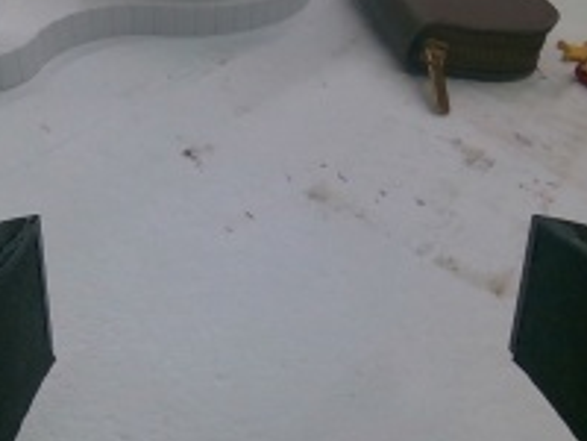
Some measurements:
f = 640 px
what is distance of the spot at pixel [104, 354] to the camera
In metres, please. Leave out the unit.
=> 0.170
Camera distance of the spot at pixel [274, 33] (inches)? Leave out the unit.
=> 13.1
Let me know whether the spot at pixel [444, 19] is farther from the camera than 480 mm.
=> no
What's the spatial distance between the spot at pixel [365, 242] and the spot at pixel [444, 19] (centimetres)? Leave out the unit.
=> 13.8
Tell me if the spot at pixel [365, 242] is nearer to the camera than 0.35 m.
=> yes
